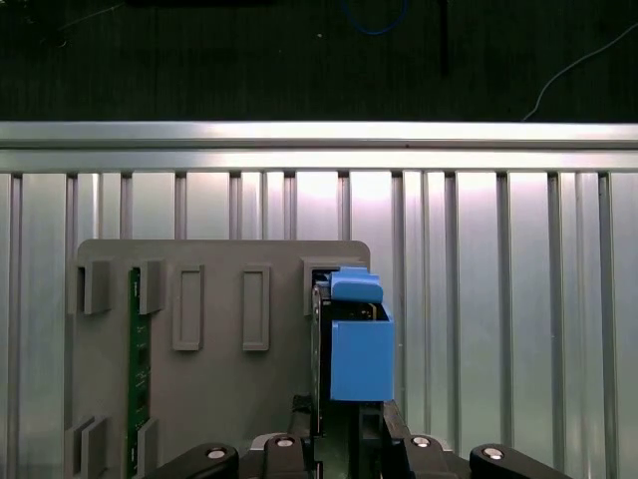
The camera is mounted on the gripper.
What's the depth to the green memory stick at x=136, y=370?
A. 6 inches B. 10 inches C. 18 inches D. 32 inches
B
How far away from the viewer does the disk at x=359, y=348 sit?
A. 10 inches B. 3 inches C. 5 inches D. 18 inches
C
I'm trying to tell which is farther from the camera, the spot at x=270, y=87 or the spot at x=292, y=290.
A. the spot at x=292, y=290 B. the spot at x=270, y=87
B
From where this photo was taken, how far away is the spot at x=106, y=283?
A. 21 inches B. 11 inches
B
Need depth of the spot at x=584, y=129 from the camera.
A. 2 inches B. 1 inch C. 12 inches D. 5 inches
C
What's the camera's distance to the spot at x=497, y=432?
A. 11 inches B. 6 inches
A
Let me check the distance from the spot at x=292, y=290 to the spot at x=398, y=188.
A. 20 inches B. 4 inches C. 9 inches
B
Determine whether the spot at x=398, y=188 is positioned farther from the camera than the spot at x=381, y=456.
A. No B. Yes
B
